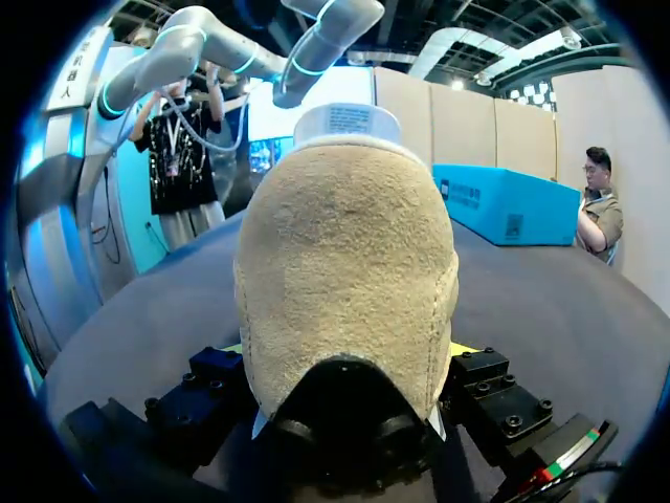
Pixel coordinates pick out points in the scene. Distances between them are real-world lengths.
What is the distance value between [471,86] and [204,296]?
4052mm

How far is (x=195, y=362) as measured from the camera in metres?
0.067

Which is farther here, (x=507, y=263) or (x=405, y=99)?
(x=405, y=99)

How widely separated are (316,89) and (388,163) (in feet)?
6.324

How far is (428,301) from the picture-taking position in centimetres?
6.6

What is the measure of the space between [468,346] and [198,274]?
33.9 cm

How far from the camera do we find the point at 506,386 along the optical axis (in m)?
0.057

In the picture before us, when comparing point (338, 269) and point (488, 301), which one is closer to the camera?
point (338, 269)

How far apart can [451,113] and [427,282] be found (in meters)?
2.472

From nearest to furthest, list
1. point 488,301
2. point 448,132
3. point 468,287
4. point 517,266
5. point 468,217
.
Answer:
point 488,301, point 468,287, point 517,266, point 468,217, point 448,132

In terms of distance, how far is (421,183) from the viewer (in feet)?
0.223

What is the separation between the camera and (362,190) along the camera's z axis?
6.3 cm

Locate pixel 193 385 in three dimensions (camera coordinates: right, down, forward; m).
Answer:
(-0.059, 0.048, 0.056)

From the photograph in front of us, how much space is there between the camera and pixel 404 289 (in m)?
0.064

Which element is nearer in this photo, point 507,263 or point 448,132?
point 507,263

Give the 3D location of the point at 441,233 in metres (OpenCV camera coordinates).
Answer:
(0.031, -0.008, 0.070)

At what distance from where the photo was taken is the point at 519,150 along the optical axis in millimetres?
1696

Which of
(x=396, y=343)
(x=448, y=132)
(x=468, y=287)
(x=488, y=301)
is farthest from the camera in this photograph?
(x=448, y=132)

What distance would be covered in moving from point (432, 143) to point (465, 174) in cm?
183.4

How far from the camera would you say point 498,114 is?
1643mm

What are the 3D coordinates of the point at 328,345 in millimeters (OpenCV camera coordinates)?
(-6, 25, 59)

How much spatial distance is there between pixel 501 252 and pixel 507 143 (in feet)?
7.899

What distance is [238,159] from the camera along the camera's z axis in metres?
1.881
